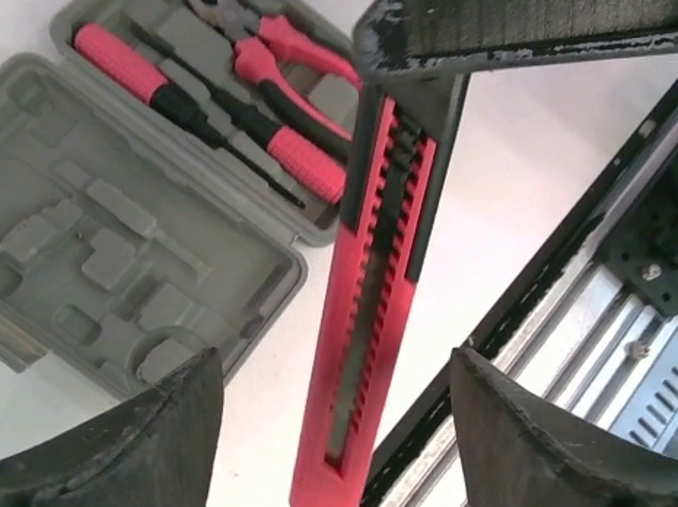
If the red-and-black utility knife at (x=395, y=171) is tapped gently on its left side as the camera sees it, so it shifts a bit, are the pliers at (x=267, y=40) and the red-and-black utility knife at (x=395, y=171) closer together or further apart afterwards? further apart
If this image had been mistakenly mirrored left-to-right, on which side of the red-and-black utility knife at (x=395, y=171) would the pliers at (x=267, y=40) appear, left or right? right
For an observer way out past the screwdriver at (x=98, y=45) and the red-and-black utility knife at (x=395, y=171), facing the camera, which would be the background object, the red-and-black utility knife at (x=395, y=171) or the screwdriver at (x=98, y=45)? the red-and-black utility knife
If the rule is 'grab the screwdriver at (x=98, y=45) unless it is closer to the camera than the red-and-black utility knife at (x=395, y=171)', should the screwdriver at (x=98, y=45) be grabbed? yes
